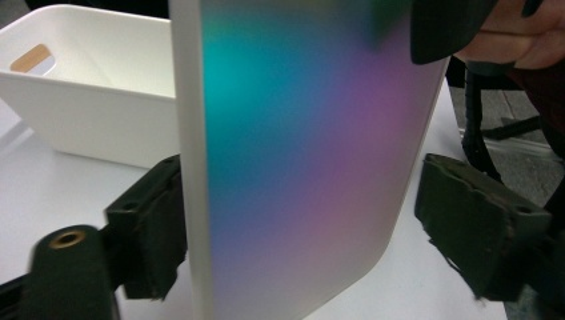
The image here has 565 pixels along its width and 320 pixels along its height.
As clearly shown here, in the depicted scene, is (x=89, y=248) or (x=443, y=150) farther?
(x=443, y=150)

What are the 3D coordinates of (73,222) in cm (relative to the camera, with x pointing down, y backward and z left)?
(4.8, -22.1, 16.0)

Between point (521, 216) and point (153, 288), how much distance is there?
8.5cm

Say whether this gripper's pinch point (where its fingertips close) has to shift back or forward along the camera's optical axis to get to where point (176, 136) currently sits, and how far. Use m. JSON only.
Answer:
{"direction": "forward", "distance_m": 0.094}

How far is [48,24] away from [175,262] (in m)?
0.278

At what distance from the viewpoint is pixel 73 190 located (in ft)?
0.785

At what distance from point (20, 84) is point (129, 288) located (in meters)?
0.202

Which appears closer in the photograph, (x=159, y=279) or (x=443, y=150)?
(x=159, y=279)

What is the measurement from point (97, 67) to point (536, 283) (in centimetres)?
34.1

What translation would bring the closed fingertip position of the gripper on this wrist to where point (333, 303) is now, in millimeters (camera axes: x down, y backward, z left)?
(92, -85, -25)

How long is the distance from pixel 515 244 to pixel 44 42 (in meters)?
0.335

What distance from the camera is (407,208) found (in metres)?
0.249

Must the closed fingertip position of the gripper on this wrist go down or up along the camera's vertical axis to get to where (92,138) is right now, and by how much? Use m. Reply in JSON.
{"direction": "up", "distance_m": 0.024}

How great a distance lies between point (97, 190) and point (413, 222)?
0.266 metres

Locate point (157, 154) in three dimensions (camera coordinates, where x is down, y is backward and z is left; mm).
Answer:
(-5, -229, 98)

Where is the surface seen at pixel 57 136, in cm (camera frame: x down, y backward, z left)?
(-1.9, -23.6, 18.4)

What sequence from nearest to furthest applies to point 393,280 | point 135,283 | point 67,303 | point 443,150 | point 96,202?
1. point 67,303
2. point 135,283
3. point 393,280
4. point 96,202
5. point 443,150

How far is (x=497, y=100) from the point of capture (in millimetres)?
1394

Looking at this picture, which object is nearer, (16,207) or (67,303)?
(67,303)

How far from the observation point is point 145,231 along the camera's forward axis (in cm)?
6.3

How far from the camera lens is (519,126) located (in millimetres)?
1123

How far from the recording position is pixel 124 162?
249 mm

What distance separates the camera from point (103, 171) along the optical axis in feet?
0.828

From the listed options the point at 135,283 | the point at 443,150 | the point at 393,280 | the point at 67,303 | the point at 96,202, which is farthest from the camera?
the point at 443,150

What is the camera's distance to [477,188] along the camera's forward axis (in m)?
0.074

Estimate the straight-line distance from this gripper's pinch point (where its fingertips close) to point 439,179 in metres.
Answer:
0.045

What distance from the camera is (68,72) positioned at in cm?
27.0
